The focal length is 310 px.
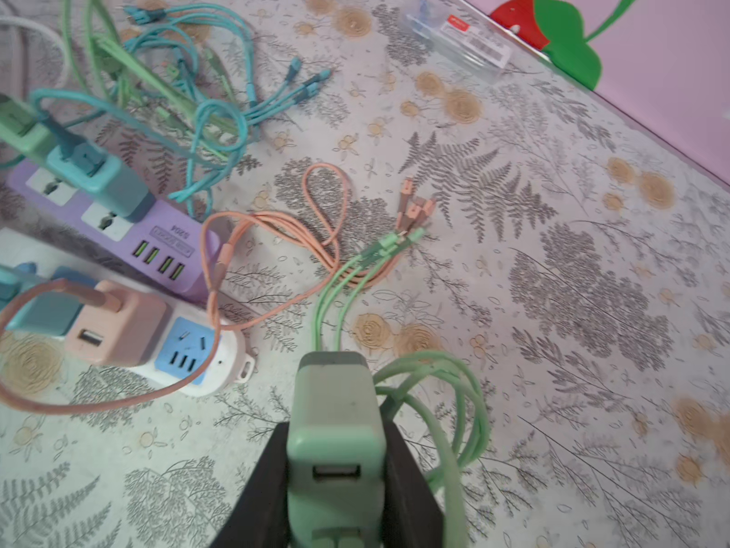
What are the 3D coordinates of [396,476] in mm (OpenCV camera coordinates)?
(7, 44, 73)

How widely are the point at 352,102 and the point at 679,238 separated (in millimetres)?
351

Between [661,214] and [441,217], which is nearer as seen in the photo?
[441,217]

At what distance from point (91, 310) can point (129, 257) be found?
0.063m

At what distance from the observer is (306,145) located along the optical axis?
0.285m

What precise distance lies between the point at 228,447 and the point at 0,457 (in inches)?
5.90

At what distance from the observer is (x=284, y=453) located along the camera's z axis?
0.260 feet

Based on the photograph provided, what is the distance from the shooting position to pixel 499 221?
30.3cm

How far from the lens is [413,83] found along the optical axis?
0.325 meters

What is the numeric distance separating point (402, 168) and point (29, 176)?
300mm

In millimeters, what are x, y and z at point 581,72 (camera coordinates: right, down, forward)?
(257, -225, 387)

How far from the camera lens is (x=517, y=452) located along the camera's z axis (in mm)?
255

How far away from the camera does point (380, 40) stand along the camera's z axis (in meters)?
0.331

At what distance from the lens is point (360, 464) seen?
0.256 feet

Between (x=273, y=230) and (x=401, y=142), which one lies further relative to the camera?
(x=401, y=142)

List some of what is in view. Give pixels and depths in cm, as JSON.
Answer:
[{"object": "green plug", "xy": [333, 403], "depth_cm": 8.6}, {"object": "free blue socket", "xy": [188, 350], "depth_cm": 19.9}]

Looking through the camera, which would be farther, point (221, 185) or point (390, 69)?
point (390, 69)

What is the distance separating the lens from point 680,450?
282mm
